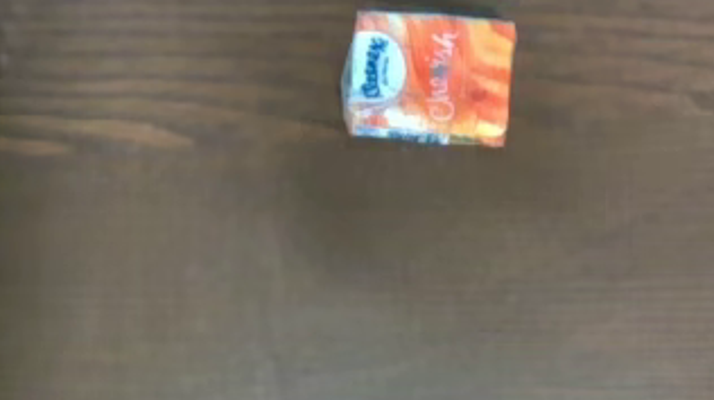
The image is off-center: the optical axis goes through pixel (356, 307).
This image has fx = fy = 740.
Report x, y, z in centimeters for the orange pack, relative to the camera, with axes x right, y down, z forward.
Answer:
(3.2, -10.8, 32.8)
